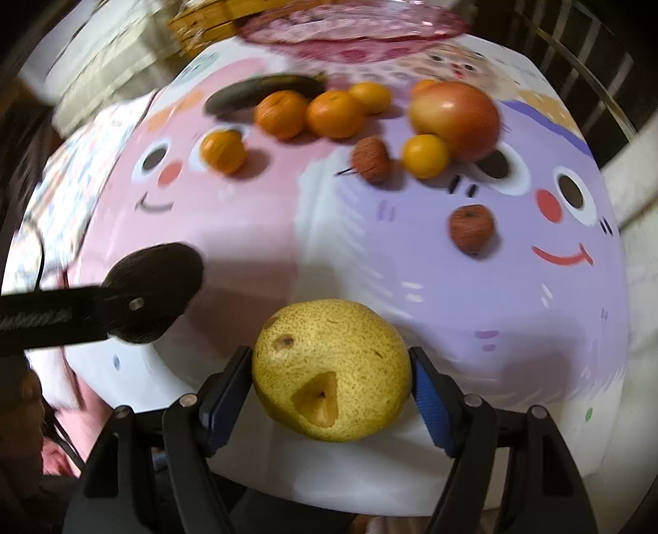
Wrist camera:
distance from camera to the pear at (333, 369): 3 in
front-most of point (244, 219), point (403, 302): Point (403, 302)
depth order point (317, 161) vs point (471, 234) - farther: Point (317, 161)
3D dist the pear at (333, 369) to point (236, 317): 4 in
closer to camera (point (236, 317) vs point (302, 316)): Point (302, 316)
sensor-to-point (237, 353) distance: 4 in
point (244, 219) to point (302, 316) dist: 5 in
